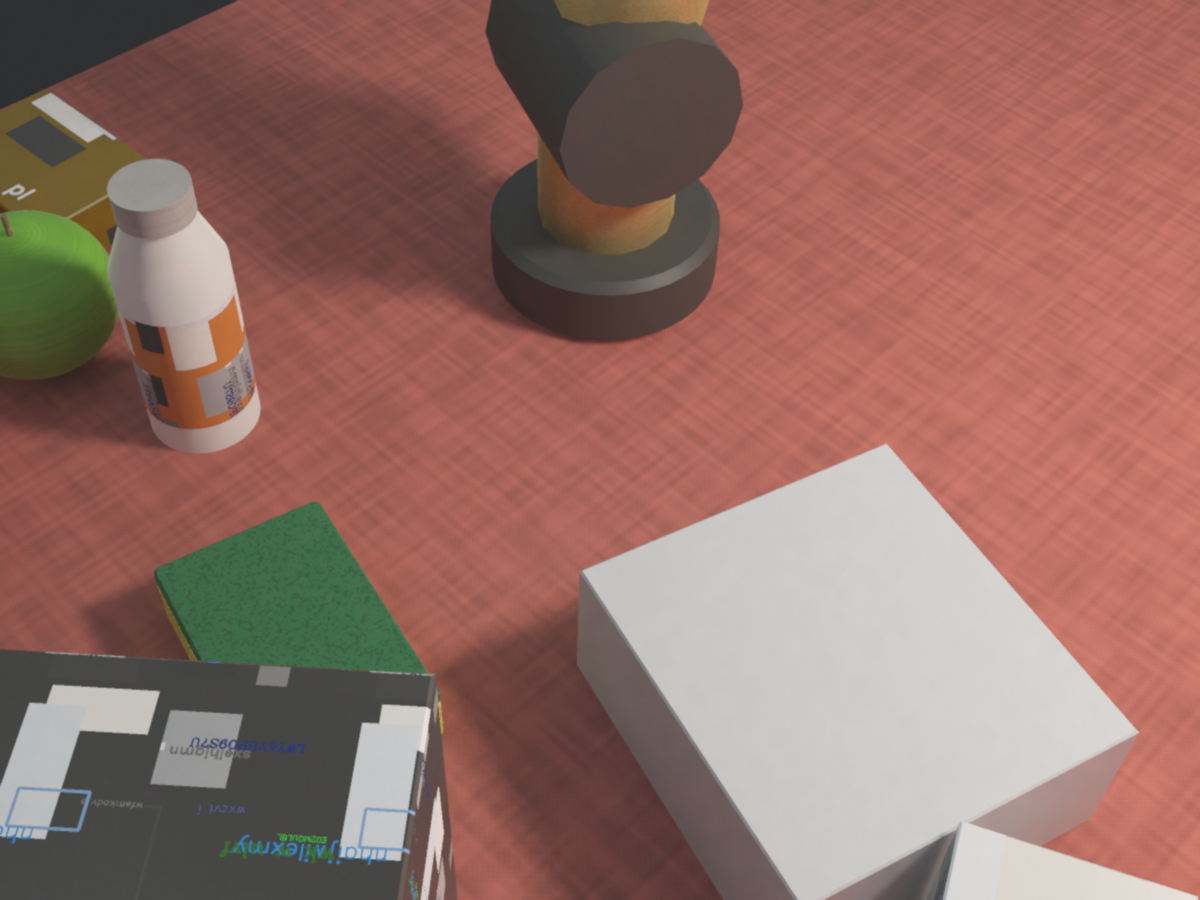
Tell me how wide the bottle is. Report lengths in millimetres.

Around 45 millimeters across.

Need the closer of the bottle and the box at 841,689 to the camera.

The box sits closer.

